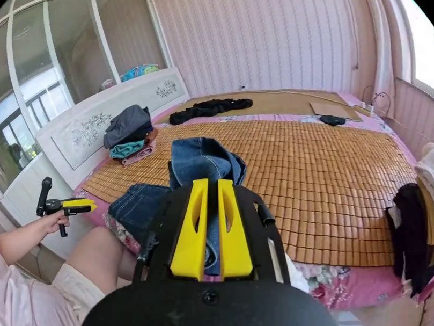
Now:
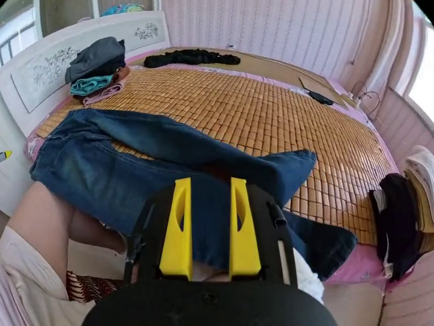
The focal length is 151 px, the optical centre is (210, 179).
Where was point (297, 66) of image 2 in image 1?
[307, 90]
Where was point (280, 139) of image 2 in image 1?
[290, 180]
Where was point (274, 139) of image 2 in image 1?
[285, 181]
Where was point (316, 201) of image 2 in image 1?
[323, 234]
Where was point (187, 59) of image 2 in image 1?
[205, 112]
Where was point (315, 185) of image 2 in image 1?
[323, 219]
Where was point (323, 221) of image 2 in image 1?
[330, 252]
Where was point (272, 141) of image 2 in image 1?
[282, 184]
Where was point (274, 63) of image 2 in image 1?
[284, 94]
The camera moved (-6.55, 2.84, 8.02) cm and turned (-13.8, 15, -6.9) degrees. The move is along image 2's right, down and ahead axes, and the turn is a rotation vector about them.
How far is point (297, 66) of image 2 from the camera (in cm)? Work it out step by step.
Same point in image 1: (307, 90)
Lens distortion: too large to triangulate
Depth by eye ≈ 105.8 cm
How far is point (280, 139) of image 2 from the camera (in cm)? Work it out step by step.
Same point in image 1: (290, 180)
Lens distortion: too large to triangulate
Depth by eye ≈ 39.2 cm
